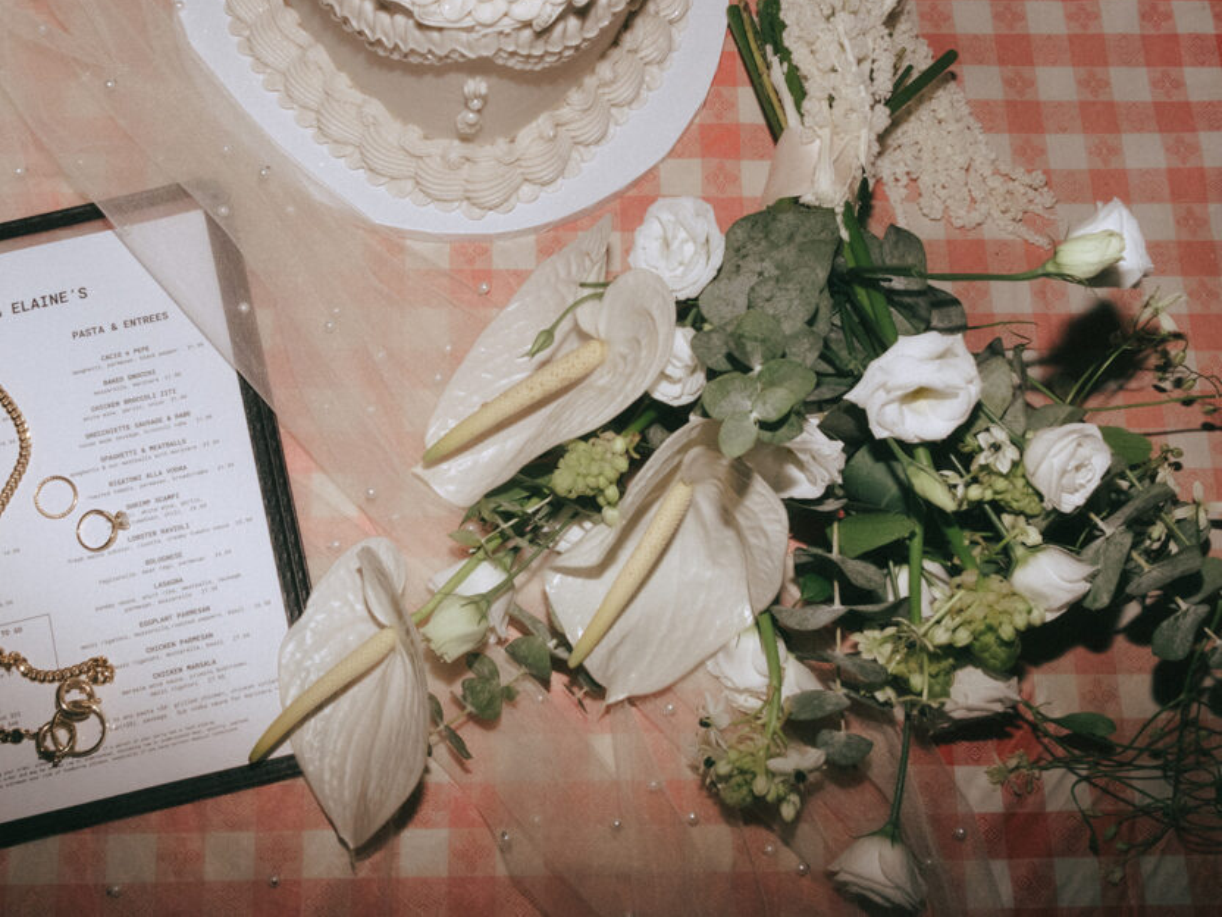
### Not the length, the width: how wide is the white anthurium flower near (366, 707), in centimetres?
Maybe 6.8 centimetres.

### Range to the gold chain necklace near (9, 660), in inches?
Its depth is about 25.8 inches.

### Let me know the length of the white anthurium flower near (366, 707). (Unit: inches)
That's around 5.5 inches.

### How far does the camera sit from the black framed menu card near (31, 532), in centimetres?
66.3 centimetres from the camera.

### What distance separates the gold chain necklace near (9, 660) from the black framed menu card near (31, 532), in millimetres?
Roughly 68 millimetres in a straight line.

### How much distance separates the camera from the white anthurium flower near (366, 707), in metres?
0.576 metres from the camera.

